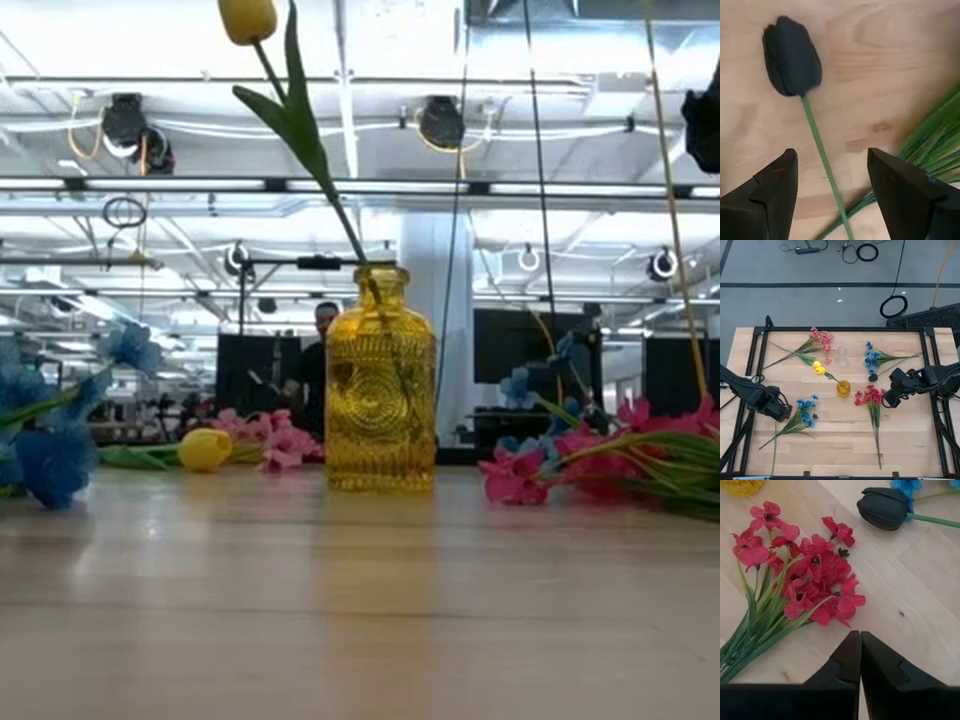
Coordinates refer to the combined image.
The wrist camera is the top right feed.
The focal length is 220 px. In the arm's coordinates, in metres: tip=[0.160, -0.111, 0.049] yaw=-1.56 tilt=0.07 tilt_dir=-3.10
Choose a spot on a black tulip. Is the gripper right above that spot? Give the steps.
Black tulip: pixel (790, 56)
Spot straight below the gripper: (824, 112)
Offset right in the image ≈ -0.023 m
Offset up in the image ≈ 0.044 m
Image right, in the arm's axes = (cos(yaw), sin(yaw)) = (cos(-1.56), sin(-1.56)) = (0.011, -1.000)
Image up, in the arm's axes = (-sin(yaw), cos(yaw)) = (1.000, 0.011)
Move = offset right × image right + offset up × image up = -0.023 × (0.011, -1.000) + 0.044 × (1.000, 0.011) = (0.044, 0.023) m
Goal = tip + move = (0.160, -0.111) + (0.044, 0.023) = (0.204, -0.088) m
Length of the move = √(0.044² + 0.023²) = 0.050 m
Lined up (within 0.02 m)? 0.050 ≥ 0.02, so no
